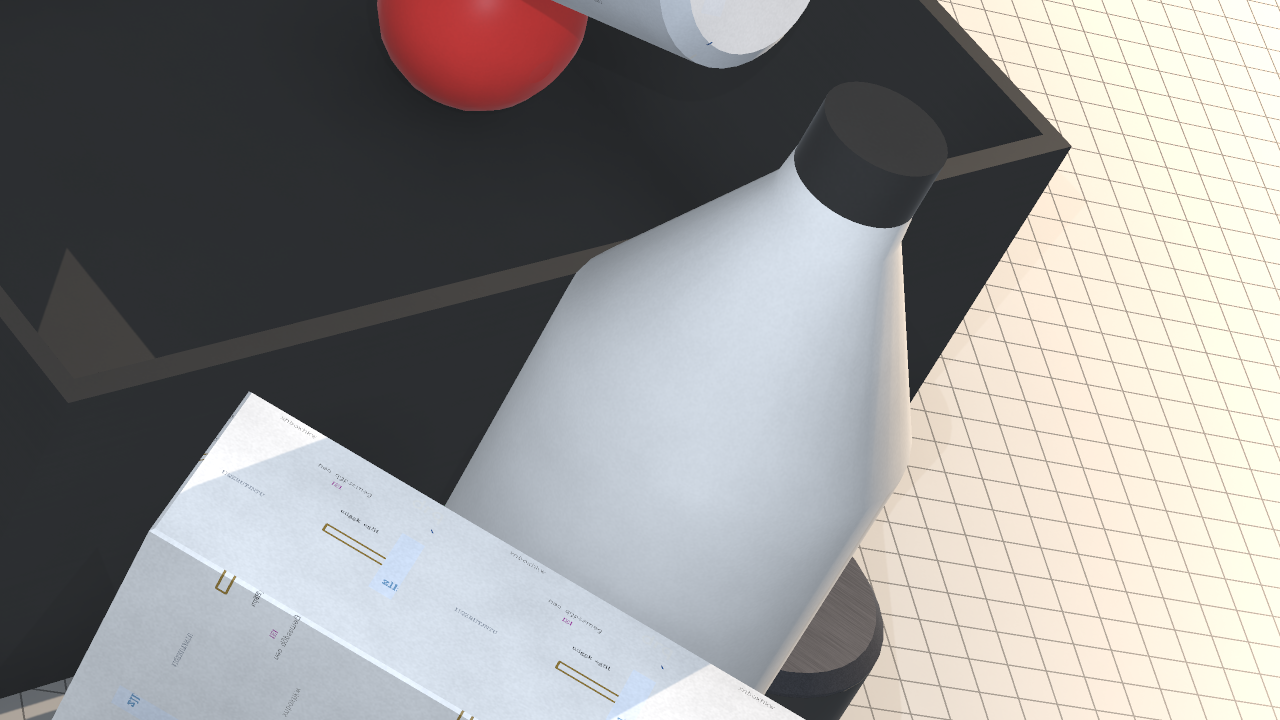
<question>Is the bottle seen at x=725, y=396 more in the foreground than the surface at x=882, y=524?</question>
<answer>yes</answer>
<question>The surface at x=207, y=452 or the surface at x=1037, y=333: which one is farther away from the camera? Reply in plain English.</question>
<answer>It's the surface at x=1037, y=333.</answer>
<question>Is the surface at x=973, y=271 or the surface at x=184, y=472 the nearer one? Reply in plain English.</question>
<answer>It's the surface at x=184, y=472.</answer>
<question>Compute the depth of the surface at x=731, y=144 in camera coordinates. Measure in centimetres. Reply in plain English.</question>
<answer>It's about 163 cm away.</answer>
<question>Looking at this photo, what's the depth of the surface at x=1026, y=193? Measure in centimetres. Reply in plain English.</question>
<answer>It's 154 cm away.</answer>
